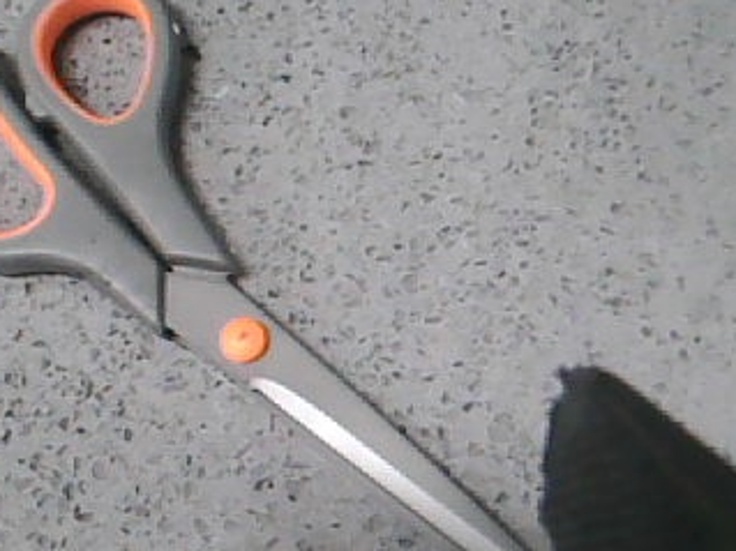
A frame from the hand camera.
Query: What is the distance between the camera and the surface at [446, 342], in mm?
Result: 243 mm
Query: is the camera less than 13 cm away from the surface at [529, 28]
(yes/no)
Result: no
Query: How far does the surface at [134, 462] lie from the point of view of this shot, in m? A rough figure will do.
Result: 0.24 m
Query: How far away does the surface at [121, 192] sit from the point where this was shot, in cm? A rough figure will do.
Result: 25 cm
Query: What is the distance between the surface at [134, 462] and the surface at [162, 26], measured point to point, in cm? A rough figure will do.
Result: 11 cm
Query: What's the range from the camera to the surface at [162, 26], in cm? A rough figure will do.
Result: 27 cm
